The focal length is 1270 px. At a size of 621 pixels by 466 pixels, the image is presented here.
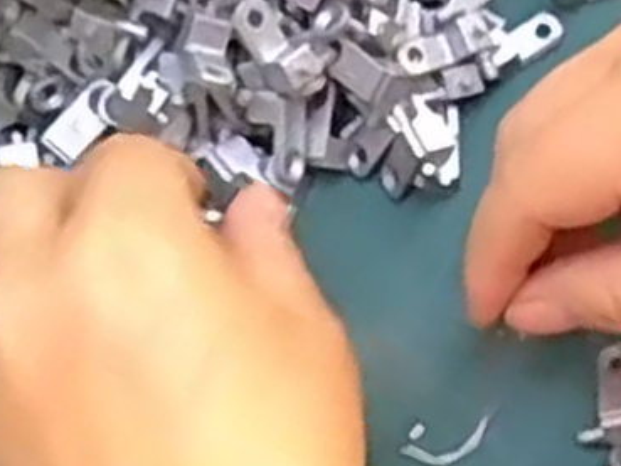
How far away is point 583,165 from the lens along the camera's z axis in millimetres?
237

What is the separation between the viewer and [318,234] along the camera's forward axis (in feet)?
1.091

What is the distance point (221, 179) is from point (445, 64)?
6.4 centimetres

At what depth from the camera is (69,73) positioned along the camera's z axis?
0.331 metres

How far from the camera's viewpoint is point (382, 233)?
0.328 m

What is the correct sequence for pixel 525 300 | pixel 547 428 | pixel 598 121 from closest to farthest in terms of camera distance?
pixel 598 121 → pixel 525 300 → pixel 547 428

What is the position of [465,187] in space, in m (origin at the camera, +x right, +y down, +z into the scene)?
(0.040, -0.012, 0.326)

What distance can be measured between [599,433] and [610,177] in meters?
0.087

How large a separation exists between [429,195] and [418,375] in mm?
47

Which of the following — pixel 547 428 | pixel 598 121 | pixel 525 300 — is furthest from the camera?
pixel 547 428

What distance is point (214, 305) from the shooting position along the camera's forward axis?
23.7 centimetres

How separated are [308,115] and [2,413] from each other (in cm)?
12.1

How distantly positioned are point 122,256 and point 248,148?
0.321 feet

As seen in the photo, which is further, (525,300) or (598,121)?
(525,300)

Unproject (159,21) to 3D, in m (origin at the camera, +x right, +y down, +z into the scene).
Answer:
(-0.036, -0.051, 0.317)

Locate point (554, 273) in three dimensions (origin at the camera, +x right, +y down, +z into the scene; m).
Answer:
(0.052, 0.008, 0.266)

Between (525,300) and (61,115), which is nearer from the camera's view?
(525,300)

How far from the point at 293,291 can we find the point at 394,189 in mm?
74

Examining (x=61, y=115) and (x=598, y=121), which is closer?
(x=598, y=121)

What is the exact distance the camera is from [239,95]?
31.7 centimetres

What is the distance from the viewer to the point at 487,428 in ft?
1.012

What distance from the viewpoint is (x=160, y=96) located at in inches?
12.20

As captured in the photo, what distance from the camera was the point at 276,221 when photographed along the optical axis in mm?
289
